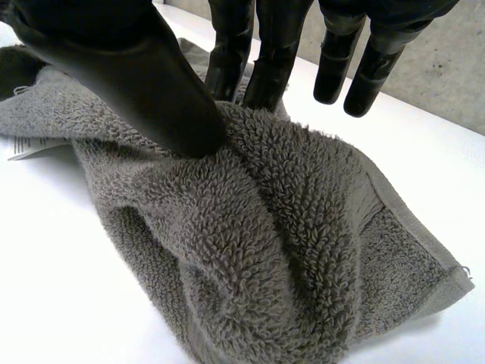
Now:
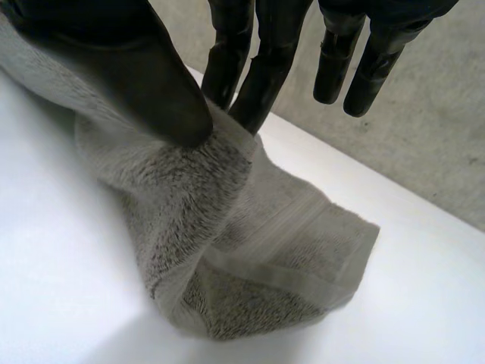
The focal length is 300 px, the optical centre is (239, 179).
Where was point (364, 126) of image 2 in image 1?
[437, 68]
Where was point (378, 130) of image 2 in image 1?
[456, 71]
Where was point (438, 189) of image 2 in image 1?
out of view
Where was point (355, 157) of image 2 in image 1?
[426, 108]
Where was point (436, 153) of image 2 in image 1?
out of view
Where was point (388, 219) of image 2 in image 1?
[475, 179]
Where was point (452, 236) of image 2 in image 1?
out of view
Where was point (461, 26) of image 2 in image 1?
out of view
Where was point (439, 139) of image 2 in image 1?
out of view
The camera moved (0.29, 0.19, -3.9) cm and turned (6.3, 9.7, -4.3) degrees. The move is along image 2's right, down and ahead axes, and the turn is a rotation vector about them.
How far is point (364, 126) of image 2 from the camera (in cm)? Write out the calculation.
Same point in image 1: (437, 68)
Lens distortion: small
Corrected for the turn = (437, 68) rotated by (-6.3, -9.7, 4.3) degrees = (372, 124)
Parallax in x = 372 - 364 = 8 px, too small to triangulate
Depth by eye: about 63.5 cm
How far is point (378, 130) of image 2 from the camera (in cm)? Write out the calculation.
Same point in image 1: (456, 71)
Lens distortion: small
Corrected for the turn = (456, 71) rotated by (-6.3, -9.7, 4.3) degrees = (387, 128)
Parallax in x = 387 - 378 = 9 px, too small to triangulate
Depth by eye: about 62.1 cm
